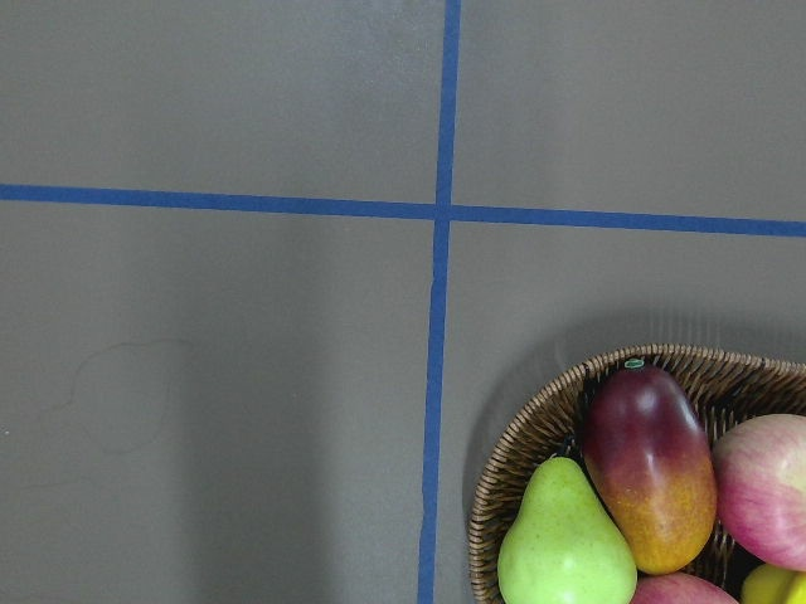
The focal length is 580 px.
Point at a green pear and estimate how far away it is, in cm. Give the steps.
Location: (566, 548)
Edges: (508, 530), (618, 530)
Size in pixels = 618 - 508 = 110 px
Physical size ≈ 6.0 cm
Distance from the camera = focal length × physical size / size in pixels = 580 × 6.0 / 110 = 31.6 cm
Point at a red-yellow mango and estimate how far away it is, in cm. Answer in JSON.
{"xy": [649, 467], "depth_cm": 30.8}
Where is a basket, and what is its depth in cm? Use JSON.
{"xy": [529, 417], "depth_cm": 33.5}
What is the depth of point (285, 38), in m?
0.376
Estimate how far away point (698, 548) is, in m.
0.315
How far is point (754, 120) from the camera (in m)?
0.382
